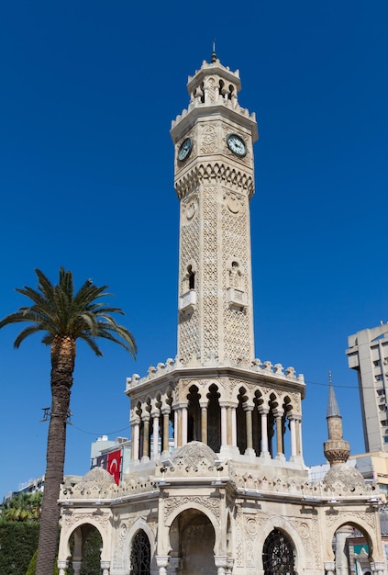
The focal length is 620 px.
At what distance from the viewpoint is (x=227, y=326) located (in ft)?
98.0

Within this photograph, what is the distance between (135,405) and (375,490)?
38.5 feet

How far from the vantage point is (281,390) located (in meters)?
28.9

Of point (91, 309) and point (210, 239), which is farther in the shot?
point (210, 239)

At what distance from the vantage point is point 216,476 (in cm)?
2030

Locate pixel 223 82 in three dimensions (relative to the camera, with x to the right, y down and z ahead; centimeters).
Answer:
(169, -1177, 3569)

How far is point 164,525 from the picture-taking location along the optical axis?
66.2 ft

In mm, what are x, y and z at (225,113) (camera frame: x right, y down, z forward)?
(1715, -9561, 34188)

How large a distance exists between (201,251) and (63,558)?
15.3 metres

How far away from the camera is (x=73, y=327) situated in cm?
2548

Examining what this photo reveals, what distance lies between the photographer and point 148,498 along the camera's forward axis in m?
23.2

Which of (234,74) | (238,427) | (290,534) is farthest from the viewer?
(234,74)

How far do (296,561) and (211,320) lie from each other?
11189 millimetres

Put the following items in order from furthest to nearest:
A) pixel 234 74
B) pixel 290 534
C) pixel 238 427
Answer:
1. pixel 234 74
2. pixel 238 427
3. pixel 290 534

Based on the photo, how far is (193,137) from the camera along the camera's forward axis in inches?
1345

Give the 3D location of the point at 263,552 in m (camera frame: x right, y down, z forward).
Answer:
(2.66, 10.11, 23.73)

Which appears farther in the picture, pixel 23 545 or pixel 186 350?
pixel 23 545

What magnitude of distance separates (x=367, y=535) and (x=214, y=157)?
63.6 feet

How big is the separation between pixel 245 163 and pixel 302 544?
64.1 feet

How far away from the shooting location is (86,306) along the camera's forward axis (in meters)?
26.4

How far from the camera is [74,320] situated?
25.3 meters

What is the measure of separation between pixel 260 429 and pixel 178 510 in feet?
32.6

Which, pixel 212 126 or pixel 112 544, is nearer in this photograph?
pixel 112 544
